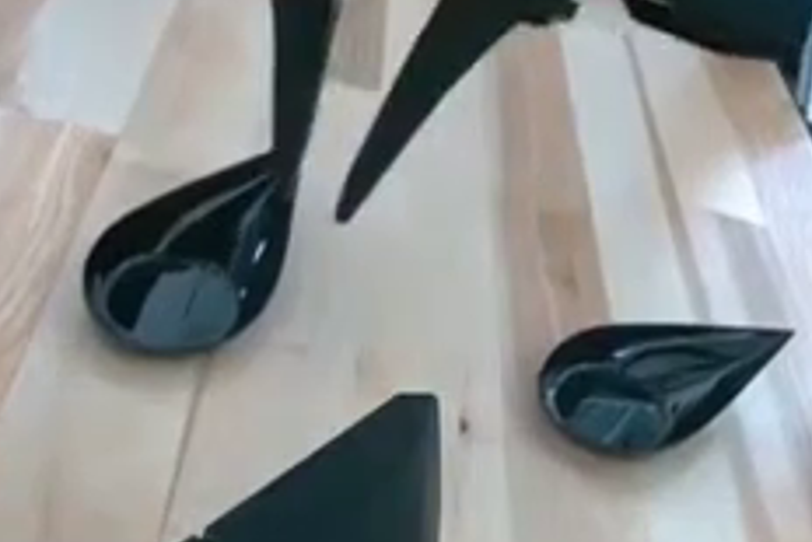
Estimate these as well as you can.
> The length of the glossy black leaf-shaped mini plate near 638,379 is what?
6.5 cm.
> Compute the depth of the glossy black leaf-shaped mini plate near 638,379 in camera coordinates.
35.9 cm.
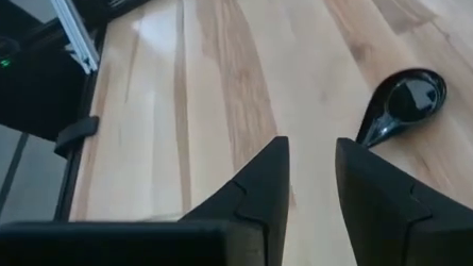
> The length of the teardrop black plate near 408,97 is what?
6.8 cm.
> Compute the depth of the teardrop black plate near 408,97 in camera coordinates.
26.1 cm.
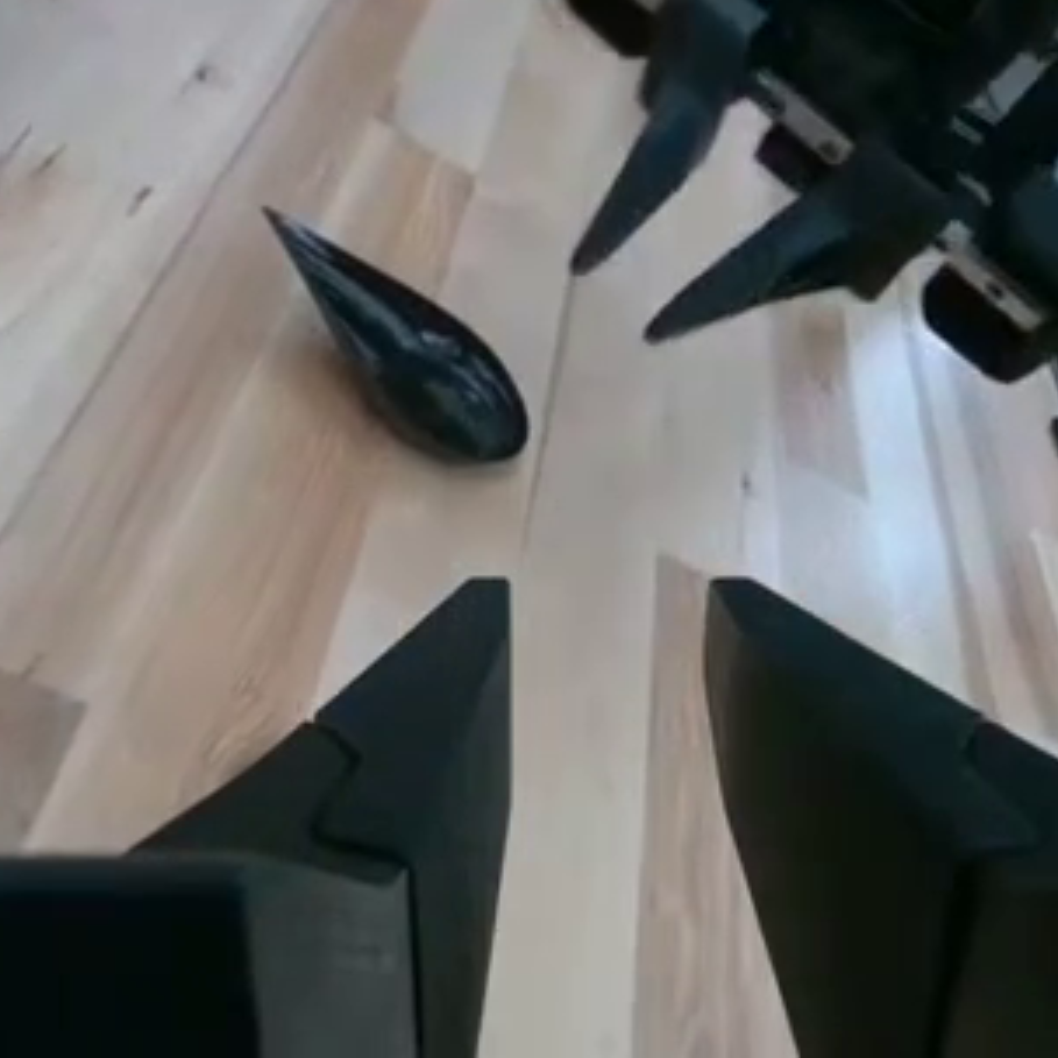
> The length of the glossy black teardrop dish is what?
9.8 cm.
> Compute the depth of the glossy black teardrop dish in camera coordinates.
31.8 cm.
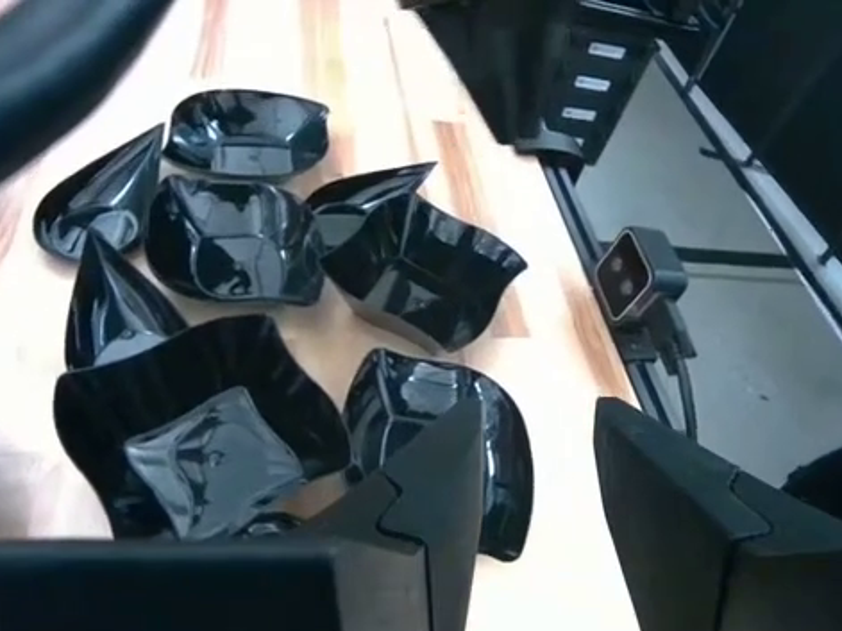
> Compute the depth of the small glossy plate near 99,202 in camera coordinates.
29.5 cm.
